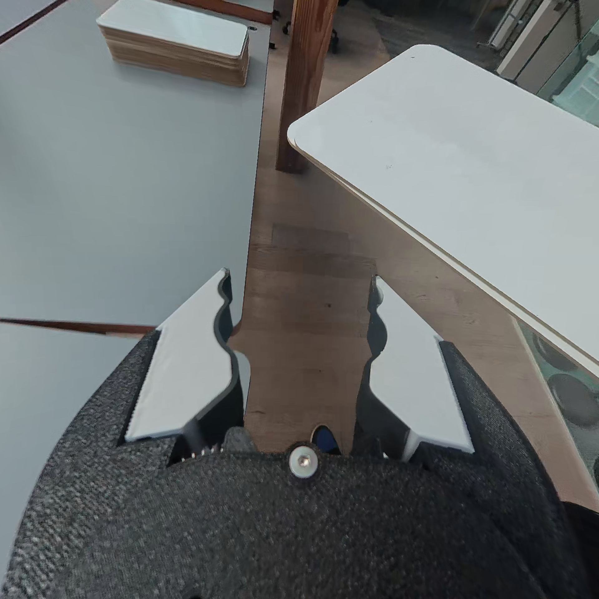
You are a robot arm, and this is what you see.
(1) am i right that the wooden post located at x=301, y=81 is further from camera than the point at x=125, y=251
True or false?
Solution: True.
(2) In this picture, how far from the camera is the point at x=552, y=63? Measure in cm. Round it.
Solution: 353 cm.
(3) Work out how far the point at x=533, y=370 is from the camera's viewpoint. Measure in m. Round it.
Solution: 1.30 m.
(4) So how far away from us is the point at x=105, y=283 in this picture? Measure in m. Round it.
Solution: 0.34 m.
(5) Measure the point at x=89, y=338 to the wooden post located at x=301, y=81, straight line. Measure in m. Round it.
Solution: 1.56 m.
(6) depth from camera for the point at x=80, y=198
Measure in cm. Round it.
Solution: 40 cm.
